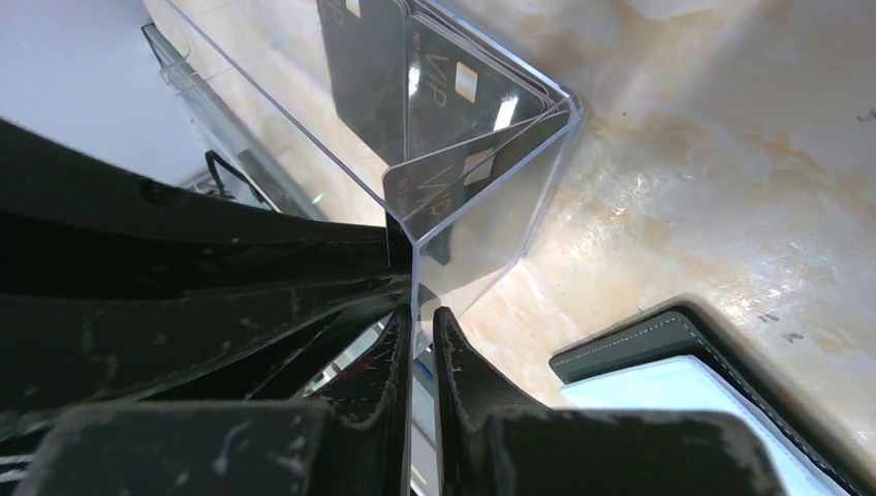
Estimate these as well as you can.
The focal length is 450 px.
Query: Tell me the along-axis distance from the gripper's tips to the black credit card seen at (x=363, y=23).
Result: Around 9.1 centimetres.
Query: Is the floppy black bifold card holder seen at (x=674, y=333) positioned less than 5 centimetres from the arm's fingertips?
Result: No.
Query: Relative to the gripper, is the black credit card seen at (x=363, y=23) on the left?
Result: Yes.
